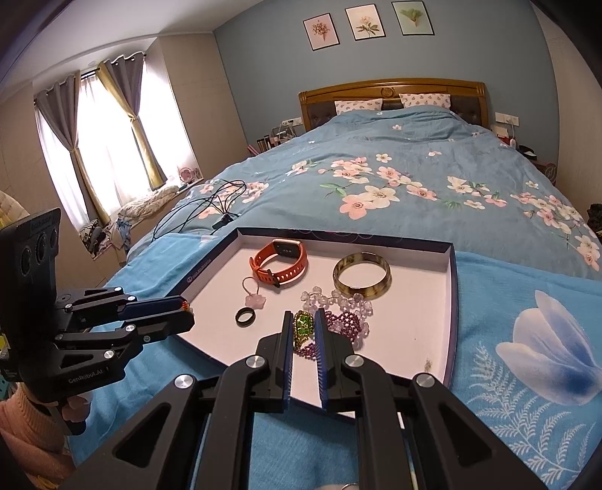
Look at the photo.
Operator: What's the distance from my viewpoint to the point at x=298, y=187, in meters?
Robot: It's about 0.595 m away.
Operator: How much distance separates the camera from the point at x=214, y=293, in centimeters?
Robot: About 28.0 cm from the camera.
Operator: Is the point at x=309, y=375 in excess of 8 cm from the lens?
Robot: Yep.
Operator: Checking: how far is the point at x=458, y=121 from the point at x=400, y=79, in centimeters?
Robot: Best guess: 68.4 cm.
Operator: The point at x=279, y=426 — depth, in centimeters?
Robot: 13.9 cm, roughly.
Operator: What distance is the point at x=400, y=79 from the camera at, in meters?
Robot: Maybe 1.393 m.
